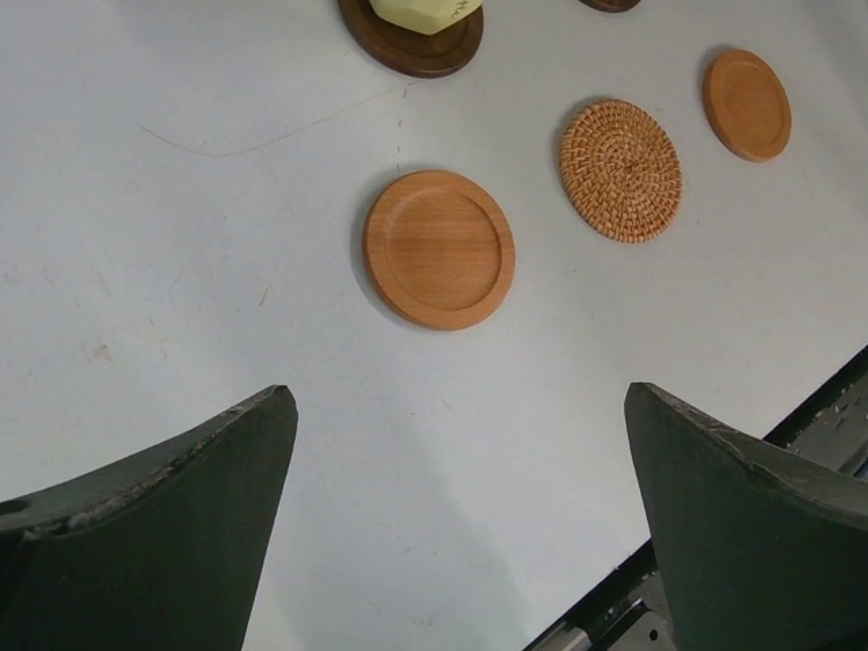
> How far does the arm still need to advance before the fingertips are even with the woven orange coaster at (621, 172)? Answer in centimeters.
Around 24.3 centimeters to go.
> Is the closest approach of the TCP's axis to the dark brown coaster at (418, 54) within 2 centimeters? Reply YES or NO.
NO
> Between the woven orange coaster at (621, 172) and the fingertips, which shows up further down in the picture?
In the picture, the fingertips appear further down.
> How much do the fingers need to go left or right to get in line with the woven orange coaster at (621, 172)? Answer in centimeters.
Around 10.6 centimeters right.
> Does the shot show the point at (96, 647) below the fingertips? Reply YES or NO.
YES.
